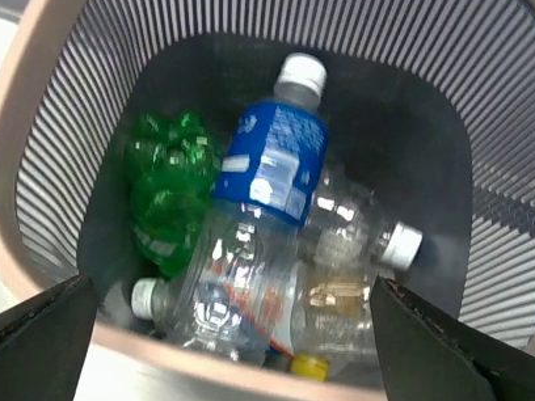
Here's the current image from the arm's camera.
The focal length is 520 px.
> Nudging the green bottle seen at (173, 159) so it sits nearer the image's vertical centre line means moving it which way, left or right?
Right.
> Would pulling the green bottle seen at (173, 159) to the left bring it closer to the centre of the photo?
No.
